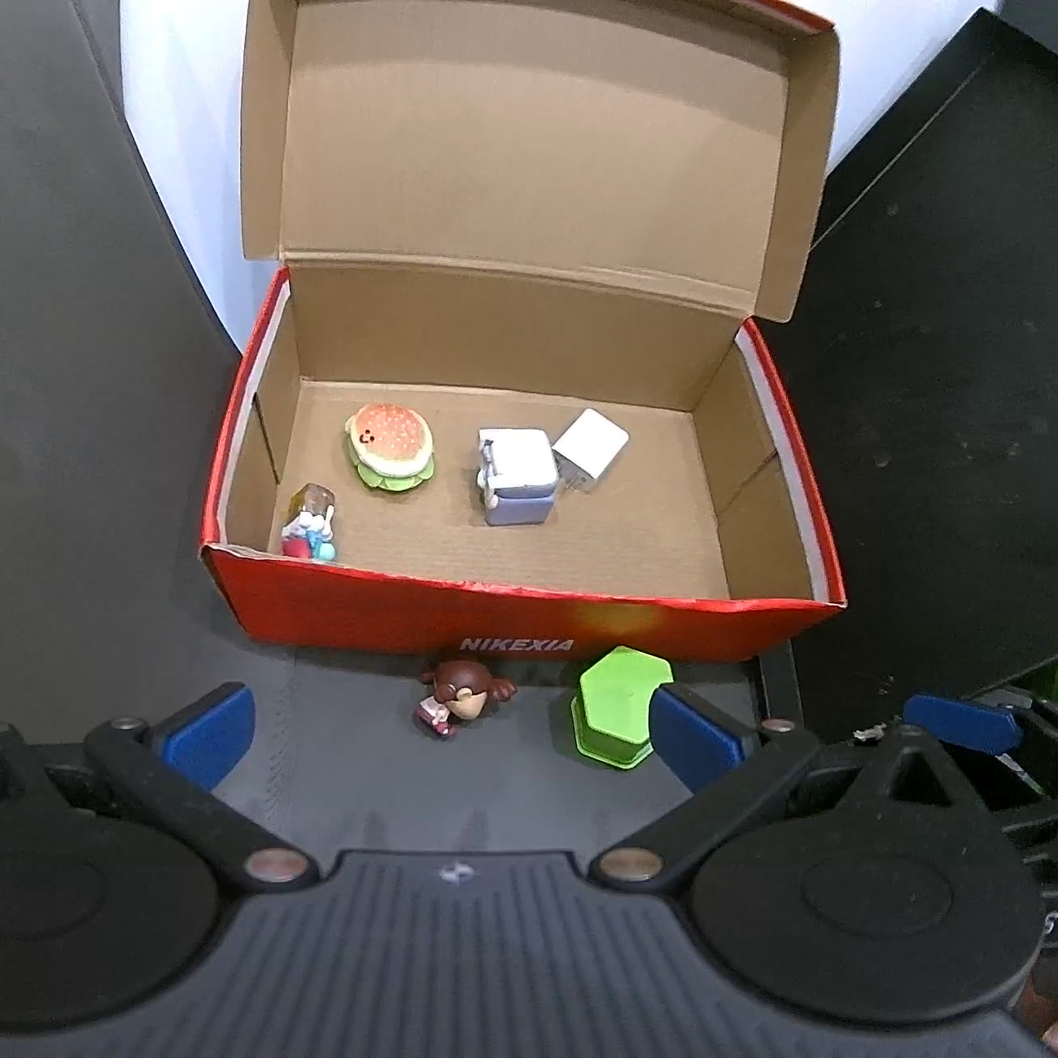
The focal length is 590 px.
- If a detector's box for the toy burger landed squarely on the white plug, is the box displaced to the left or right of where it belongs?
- Right.
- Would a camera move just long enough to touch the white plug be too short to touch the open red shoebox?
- No.
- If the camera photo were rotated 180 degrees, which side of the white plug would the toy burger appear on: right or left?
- Right.
